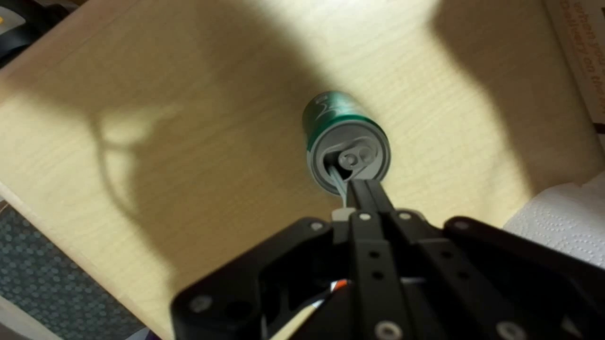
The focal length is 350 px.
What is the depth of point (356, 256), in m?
0.097
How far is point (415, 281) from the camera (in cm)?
9.8
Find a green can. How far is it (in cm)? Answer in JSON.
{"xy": [347, 142], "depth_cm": 22.3}
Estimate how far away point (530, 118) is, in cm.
32.8
